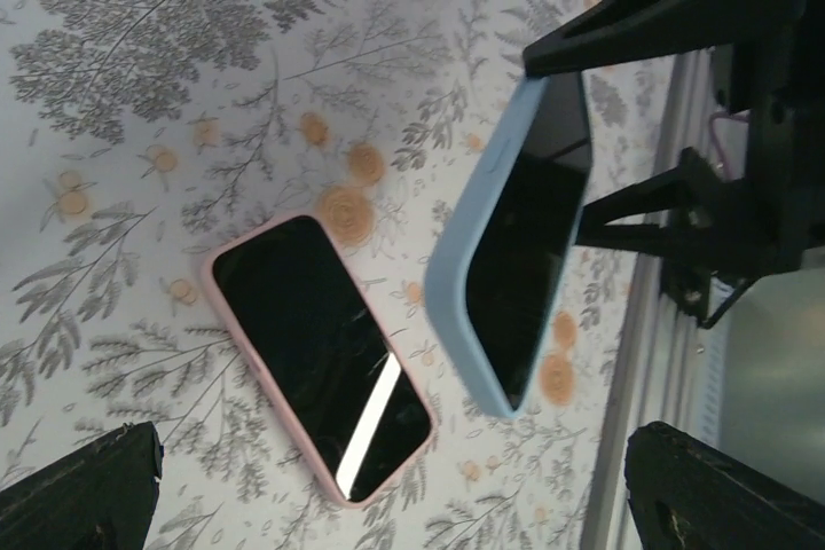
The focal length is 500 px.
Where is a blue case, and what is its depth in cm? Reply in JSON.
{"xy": [463, 281], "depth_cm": 13.1}
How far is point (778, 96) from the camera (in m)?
0.166
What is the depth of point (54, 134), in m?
0.226
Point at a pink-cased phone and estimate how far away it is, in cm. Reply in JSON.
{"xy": [320, 353], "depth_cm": 26.1}
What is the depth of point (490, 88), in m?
0.404
